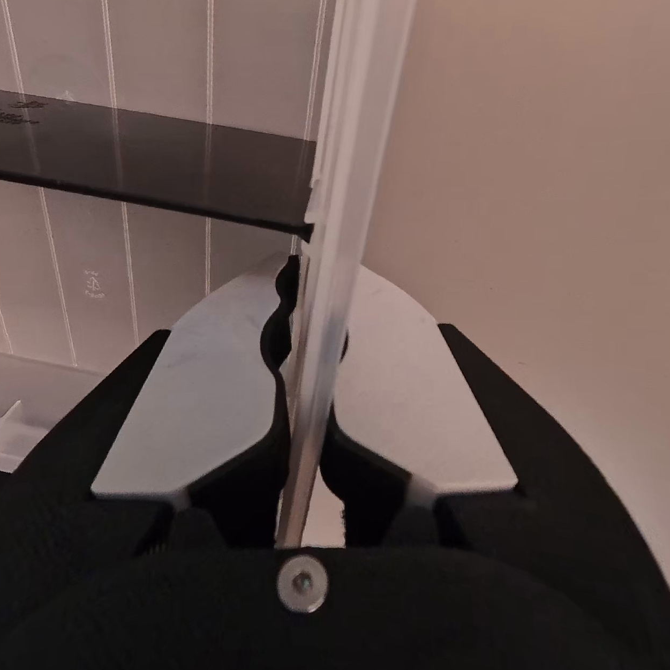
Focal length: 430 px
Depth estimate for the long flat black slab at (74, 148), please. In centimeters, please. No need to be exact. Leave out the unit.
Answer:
11
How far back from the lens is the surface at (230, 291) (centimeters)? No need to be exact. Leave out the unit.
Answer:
11
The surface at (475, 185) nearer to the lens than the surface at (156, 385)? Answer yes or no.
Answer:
no
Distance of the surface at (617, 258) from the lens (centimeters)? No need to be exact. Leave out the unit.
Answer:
16
